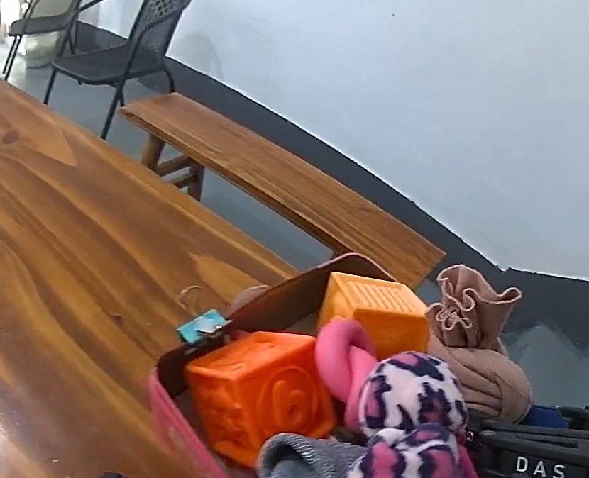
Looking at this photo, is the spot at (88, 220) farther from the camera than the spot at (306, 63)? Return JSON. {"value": false}
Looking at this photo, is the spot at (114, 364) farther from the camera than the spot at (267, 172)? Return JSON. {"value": false}
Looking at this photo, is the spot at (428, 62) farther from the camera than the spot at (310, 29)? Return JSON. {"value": false}
